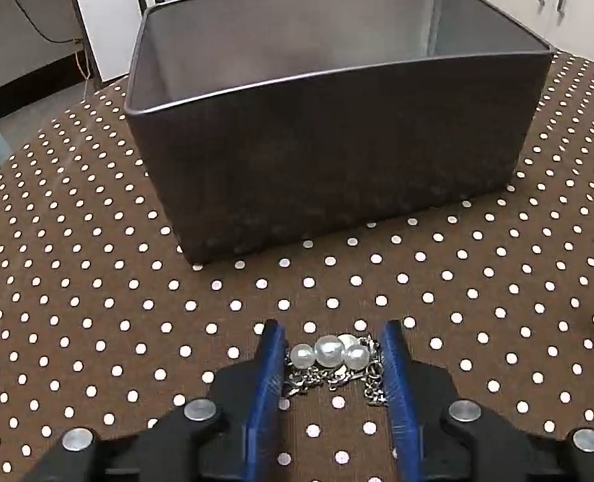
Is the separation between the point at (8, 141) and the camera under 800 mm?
No.
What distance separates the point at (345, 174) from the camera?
I'd say 133 mm.
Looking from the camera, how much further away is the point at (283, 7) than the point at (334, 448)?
The point at (283, 7) is farther by 61 mm.
